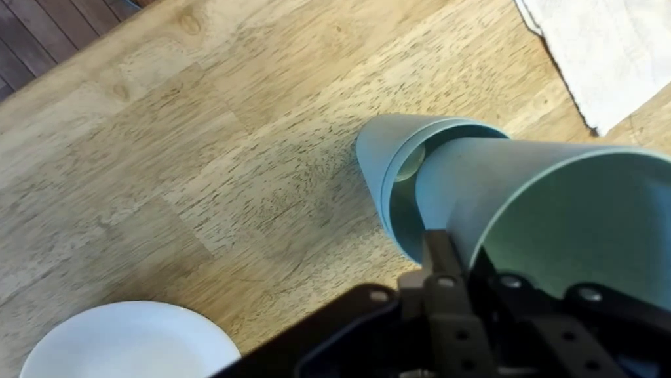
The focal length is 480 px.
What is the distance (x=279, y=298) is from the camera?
42.4cm

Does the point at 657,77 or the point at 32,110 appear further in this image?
the point at 657,77

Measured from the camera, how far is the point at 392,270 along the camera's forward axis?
43.8cm

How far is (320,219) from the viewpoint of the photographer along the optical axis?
410mm

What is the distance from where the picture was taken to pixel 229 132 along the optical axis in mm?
374

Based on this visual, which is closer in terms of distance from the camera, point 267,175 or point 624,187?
point 624,187

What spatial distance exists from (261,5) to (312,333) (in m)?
0.300

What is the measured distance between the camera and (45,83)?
34.4cm

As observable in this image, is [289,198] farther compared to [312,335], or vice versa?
[289,198]

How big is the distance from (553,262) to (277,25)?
10.11 inches

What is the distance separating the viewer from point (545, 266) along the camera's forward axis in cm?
20.6

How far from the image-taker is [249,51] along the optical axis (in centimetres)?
36.0

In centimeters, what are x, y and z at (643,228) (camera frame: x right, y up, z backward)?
(10.6, -1.3, -15.8)

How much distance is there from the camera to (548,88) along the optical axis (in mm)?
415

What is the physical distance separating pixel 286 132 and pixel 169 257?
13.8cm

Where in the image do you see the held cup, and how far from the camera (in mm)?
[479, 178], 165 mm

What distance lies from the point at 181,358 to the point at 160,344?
22 millimetres

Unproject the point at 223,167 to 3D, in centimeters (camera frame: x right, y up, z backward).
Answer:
(-8.7, 1.6, -38.2)
